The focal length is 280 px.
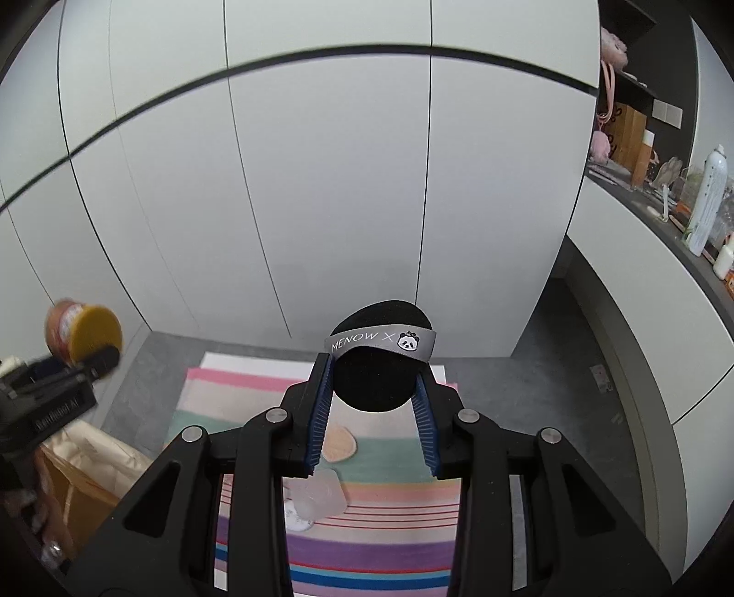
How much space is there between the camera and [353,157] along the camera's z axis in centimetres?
61.4

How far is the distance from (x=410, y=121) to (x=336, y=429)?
640 mm

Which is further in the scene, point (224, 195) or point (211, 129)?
point (224, 195)

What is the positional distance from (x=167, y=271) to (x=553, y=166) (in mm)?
1327

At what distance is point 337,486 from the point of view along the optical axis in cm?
37.5

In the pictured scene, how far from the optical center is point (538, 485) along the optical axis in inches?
1.90

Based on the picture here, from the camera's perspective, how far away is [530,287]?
81.7 cm

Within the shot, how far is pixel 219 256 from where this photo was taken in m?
0.839

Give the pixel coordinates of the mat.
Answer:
(390,541)

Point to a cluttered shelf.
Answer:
(678,197)

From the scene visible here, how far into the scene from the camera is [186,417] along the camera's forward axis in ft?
1.492

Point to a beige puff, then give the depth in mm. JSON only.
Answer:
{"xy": [338, 444], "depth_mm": 423}

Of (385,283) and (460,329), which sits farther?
(460,329)

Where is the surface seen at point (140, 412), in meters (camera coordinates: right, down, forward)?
(-1.009, 0.540, 0.860)

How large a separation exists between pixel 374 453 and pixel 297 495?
0.150 meters

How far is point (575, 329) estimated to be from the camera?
1137 mm

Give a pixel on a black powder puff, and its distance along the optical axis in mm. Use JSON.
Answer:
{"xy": [380, 381], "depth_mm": 114}

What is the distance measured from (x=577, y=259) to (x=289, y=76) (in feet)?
5.326

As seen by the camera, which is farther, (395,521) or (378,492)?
(378,492)

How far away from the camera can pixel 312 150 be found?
60.6 cm

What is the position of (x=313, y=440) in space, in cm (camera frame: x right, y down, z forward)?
(-1.6, 4.3, 7.2)

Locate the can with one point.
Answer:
(85, 332)
